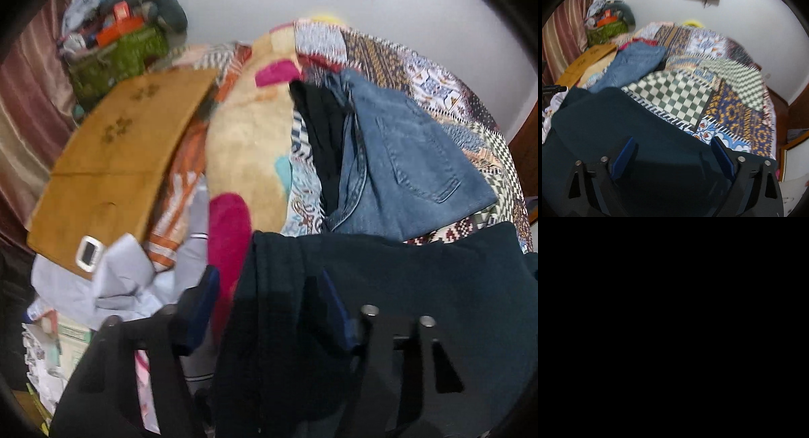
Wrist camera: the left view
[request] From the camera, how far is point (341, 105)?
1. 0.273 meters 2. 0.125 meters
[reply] 1
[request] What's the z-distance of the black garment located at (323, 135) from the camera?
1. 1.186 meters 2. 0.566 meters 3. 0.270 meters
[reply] 3
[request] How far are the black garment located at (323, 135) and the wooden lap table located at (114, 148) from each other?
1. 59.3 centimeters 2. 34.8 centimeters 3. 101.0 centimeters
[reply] 2
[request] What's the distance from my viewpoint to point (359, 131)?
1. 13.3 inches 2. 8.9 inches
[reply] 2
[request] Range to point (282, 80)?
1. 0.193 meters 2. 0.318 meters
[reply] 2
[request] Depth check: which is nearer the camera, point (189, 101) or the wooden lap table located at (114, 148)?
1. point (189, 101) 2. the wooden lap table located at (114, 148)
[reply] 2
